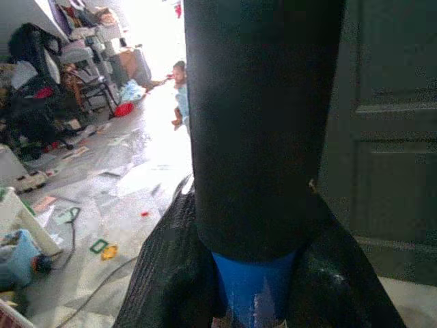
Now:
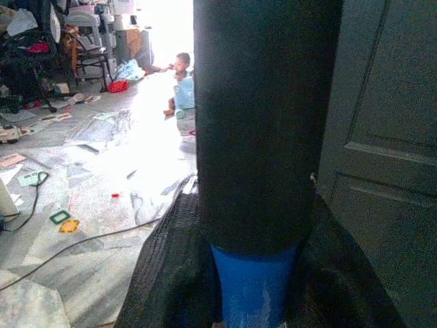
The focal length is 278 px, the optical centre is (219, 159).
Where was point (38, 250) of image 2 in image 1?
[87, 281]
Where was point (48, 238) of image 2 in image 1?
[92, 268]
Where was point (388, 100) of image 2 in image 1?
[388, 53]
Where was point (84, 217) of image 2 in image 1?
[121, 241]
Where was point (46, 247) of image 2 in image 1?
[93, 276]
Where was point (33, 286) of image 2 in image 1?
[89, 316]
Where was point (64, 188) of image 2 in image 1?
[96, 218]
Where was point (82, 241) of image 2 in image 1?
[124, 264]
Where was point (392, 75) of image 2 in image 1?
[385, 27]
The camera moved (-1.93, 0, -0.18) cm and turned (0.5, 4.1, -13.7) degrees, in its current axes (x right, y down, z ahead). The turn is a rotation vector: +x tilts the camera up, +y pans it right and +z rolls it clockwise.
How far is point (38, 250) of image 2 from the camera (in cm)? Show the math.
Same point in image 1: (87, 281)
Lens distortion: small
Without the rotation = (87, 281) rotated by (-0.5, -4.1, 13.7) degrees = (34, 250)
Shift in x = 34 - 38 = -4 px, too small to triangulate
Depth by eye ~ 116.2 cm
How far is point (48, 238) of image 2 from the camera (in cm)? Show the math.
Same point in image 1: (92, 268)
Lens distortion: small
Without the rotation = (92, 268) rotated by (-0.5, -4.1, 13.7) degrees = (43, 238)
Shift in x = 43 - 48 = -5 px, too small to triangulate
Depth by eye ~ 121.7 cm
